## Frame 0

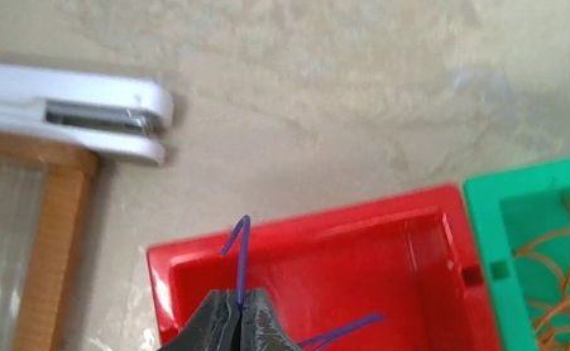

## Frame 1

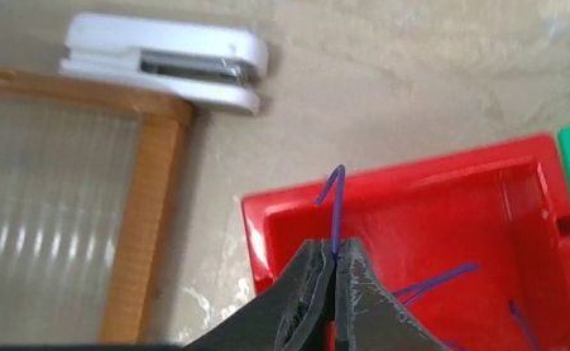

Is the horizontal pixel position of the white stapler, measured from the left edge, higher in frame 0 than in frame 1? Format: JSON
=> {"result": "no"}
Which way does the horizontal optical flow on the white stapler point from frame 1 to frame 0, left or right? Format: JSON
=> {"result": "left"}
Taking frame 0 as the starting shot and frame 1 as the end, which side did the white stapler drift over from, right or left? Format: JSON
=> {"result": "left"}
